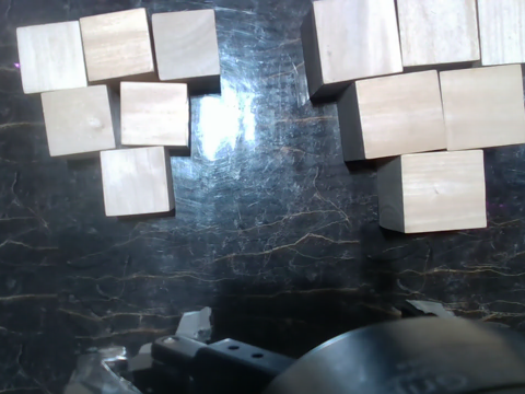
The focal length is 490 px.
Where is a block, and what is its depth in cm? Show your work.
Position in the image: (431, 184)
Endpoints: (429, 153), (434, 231)
Span in pixels = √((434 − 429)² + (231 − 153)²) = 78 px
Real span ≈ 5.7 cm
Depth = focal length × real span ÷ span in pixels = 490 × 5.7 ÷ 78 = 35.8 cm
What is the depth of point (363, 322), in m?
0.428
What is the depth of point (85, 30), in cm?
37.3
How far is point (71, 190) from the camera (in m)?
0.425
